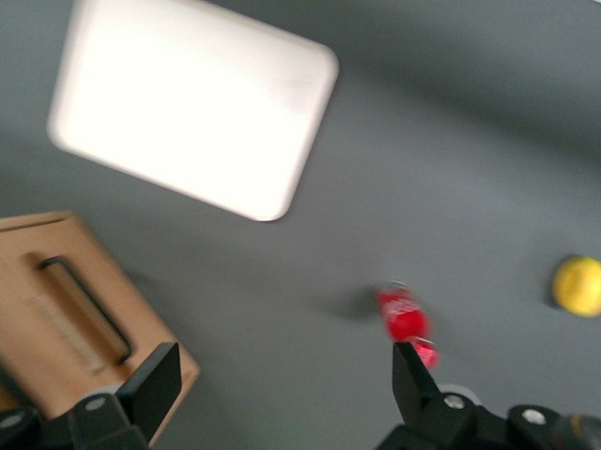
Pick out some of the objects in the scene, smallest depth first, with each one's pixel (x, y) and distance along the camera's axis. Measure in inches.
yellow ball: [577, 283], 20.5 in
white rectangular tray: [202, 100], 21.3 in

